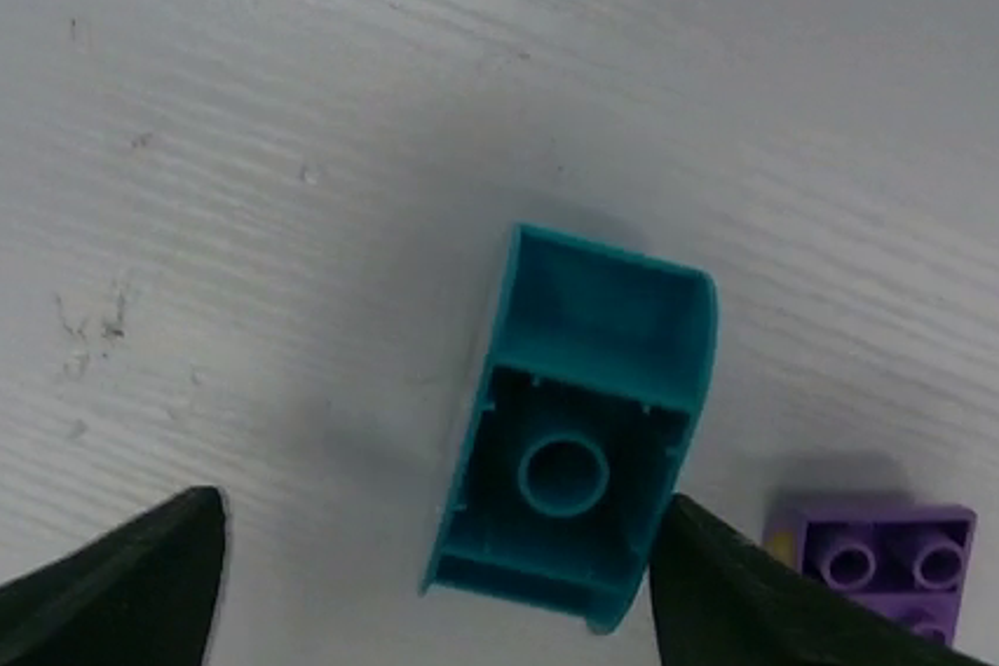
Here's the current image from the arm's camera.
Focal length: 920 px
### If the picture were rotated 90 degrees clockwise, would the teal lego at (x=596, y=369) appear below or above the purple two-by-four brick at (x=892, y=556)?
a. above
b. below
a.

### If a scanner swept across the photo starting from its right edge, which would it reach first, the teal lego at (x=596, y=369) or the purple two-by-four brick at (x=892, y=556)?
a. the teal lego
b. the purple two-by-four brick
b.

